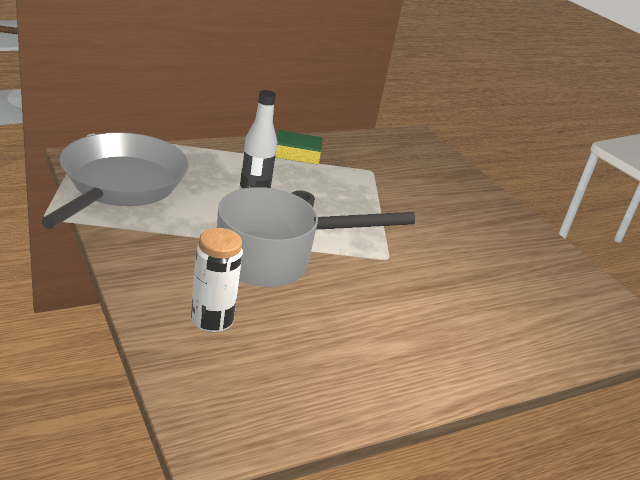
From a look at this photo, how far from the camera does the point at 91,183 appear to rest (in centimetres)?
142.3

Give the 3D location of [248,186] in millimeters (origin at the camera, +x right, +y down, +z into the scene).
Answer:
(-136, -102, 1417)

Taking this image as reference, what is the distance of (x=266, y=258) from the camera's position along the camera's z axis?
1214 millimetres

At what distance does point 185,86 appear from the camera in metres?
1.841

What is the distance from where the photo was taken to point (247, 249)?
1.209 m

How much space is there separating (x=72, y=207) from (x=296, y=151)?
0.551m

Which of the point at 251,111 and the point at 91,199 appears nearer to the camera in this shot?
the point at 91,199

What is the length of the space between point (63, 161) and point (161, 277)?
0.355 meters

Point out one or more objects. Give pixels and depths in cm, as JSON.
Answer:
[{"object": "sponge", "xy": [298, 147], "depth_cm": 162.9}, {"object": "pot", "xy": [283, 222], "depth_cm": 136.1}]

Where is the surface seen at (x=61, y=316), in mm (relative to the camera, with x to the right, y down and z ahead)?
(-700, 207, 2021)

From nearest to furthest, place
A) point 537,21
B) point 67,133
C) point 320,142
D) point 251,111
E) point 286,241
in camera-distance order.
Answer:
point 286,241 → point 320,142 → point 67,133 → point 251,111 → point 537,21

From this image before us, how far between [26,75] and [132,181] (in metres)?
0.430

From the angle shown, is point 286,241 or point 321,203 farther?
point 321,203

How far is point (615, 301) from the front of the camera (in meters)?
1.386

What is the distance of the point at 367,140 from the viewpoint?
180.5 centimetres

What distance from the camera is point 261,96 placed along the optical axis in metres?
1.336

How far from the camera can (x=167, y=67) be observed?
1.792m

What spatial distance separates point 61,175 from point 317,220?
0.532m
